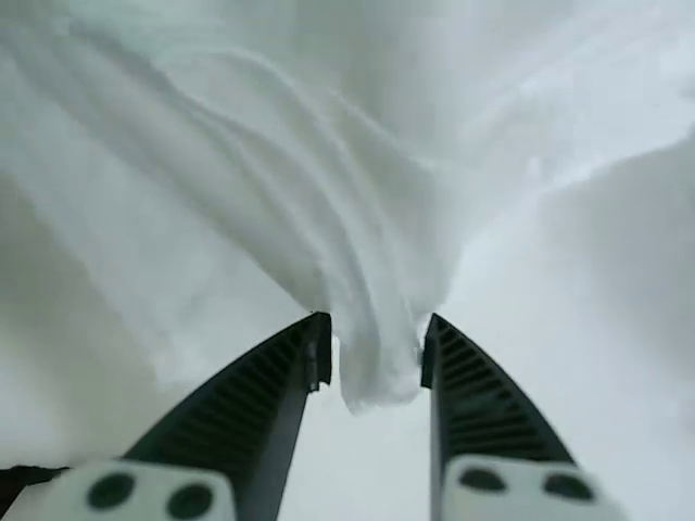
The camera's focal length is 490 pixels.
Operator: What's the distance from my viewpoint to the white shirt at pixel x=326, y=162 in millimeters? Format: JSON
Robot: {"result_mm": 134}
Operator: Tell me which of pixel x=358, y=408 and pixel x=397, y=61 sits nearer to the lens. Format: JSON
Robot: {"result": "pixel x=397, y=61"}
Operator: From the camera's point of view, which is nearer: pixel x=525, y=21 or pixel x=580, y=368? Format: JSON
Robot: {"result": "pixel x=525, y=21"}
